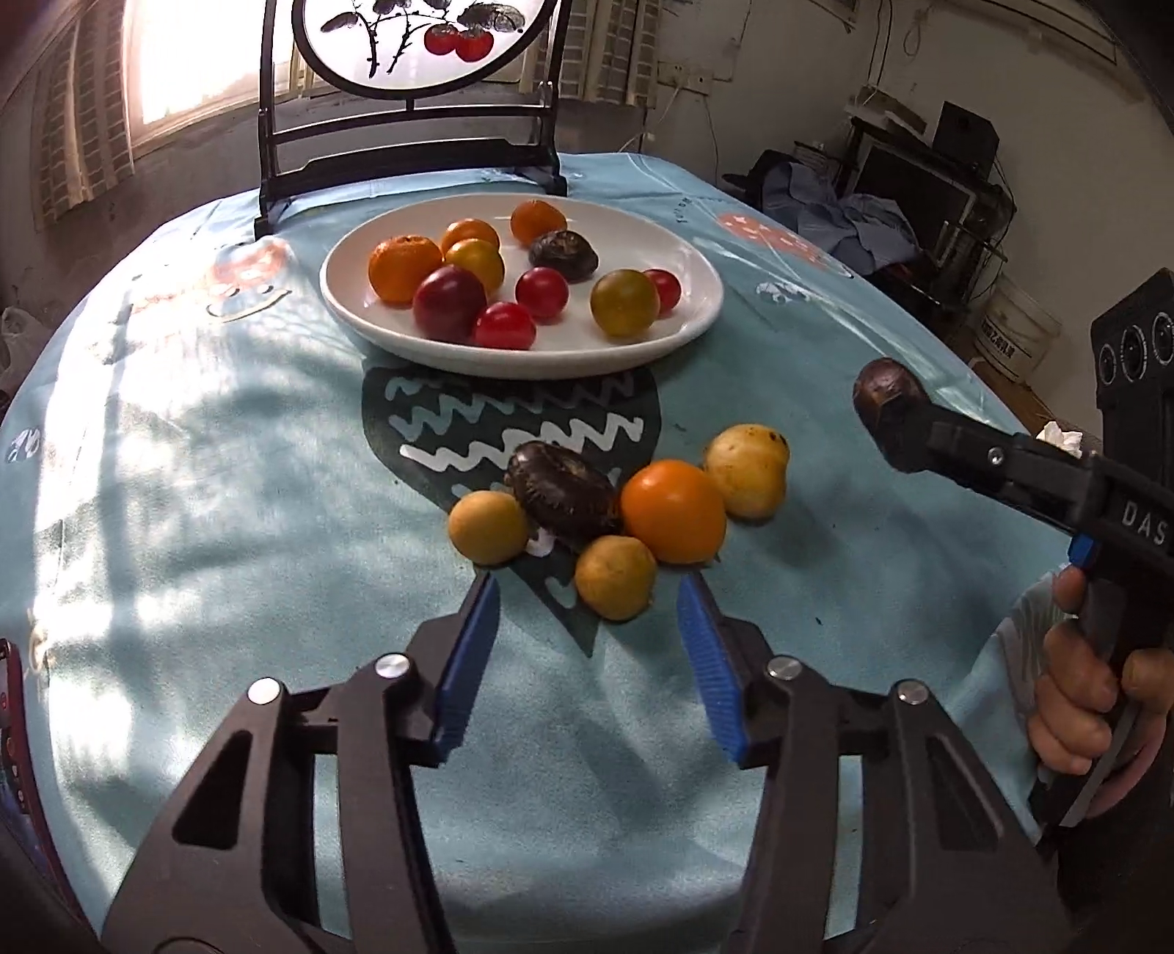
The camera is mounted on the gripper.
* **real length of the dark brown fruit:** 4 cm.
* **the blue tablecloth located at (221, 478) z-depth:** 15 cm.
